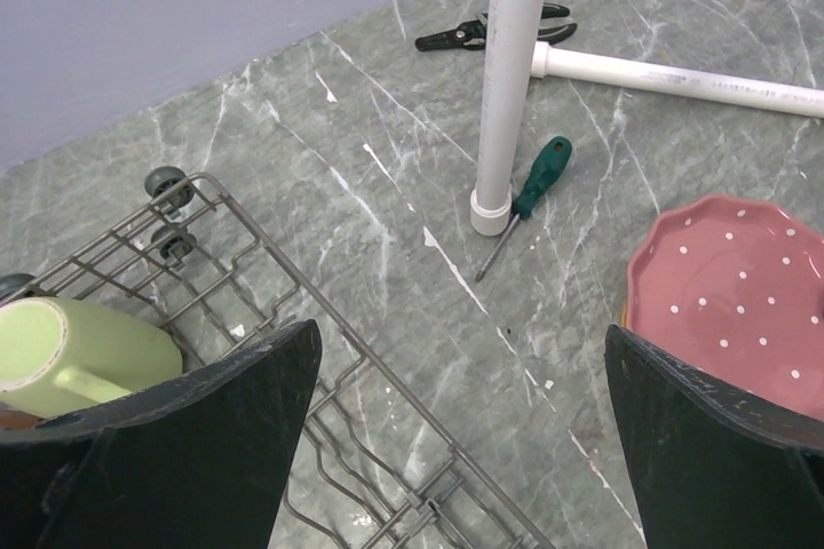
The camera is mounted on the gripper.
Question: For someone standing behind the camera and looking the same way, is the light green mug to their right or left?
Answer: left

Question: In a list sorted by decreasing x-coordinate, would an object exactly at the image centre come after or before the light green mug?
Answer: before

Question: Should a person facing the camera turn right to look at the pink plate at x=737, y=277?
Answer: no

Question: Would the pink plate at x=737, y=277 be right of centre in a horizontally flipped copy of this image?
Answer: no

